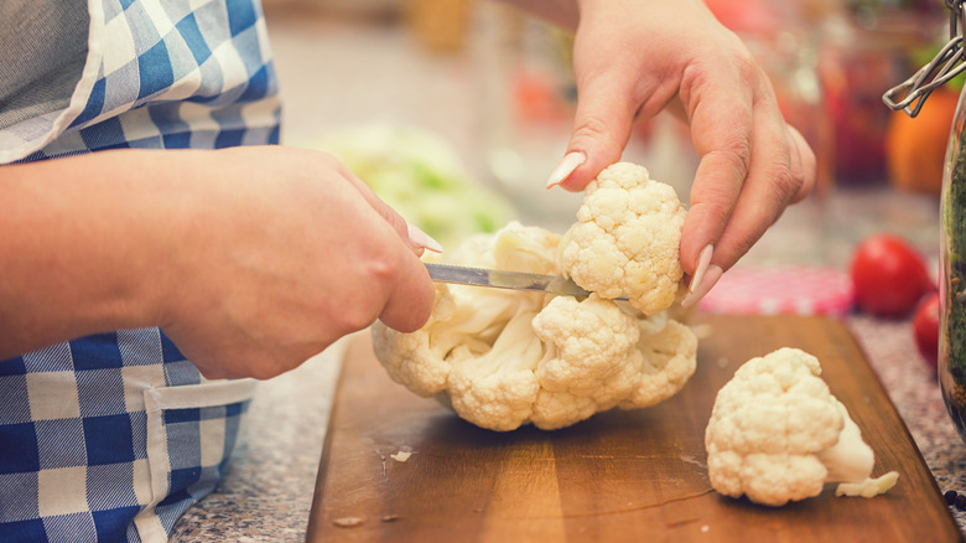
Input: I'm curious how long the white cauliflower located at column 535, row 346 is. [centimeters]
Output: approx. 15.4 cm
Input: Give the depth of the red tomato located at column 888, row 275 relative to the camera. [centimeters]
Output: approx. 85.3 cm
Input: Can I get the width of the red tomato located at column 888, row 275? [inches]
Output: approx. 2.2 in
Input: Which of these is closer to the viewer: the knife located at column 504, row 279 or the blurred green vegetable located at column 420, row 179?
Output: the knife
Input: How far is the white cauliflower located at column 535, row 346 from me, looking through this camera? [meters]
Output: approx. 0.646 m
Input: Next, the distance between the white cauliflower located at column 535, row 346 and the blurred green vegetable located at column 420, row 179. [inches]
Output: approx. 17.3 in
